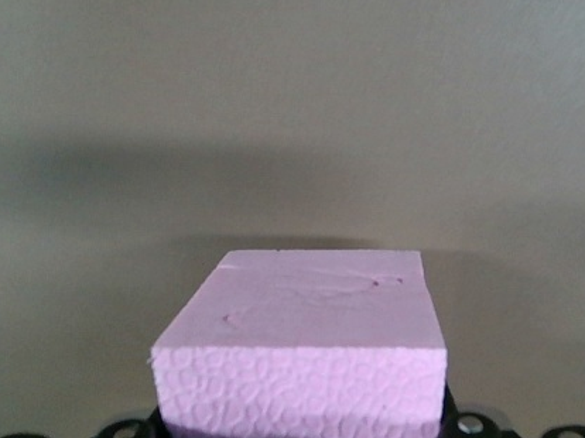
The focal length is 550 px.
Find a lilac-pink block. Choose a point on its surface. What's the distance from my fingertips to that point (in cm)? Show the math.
Where the fingertips would meet: at (316, 370), depth ≈ 16.4 cm
Lilac-pink block: at (300, 368), depth ≈ 11.1 cm
Forward = object depth - fingertip depth = 11.1 - 16.4 = -5.3 cm
Right of the fingertips ≈ 0.0 cm
Down from the fingertips ≈ -2.0 cm
Distance = sqrt(forward^2 + right^2 + down^2) = sqrt((-5.3)^2 + 0.0^2 + (-2.0)^2) = 5.7 cm
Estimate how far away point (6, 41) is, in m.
0.216
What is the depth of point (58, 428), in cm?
23.7
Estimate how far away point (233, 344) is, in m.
0.113
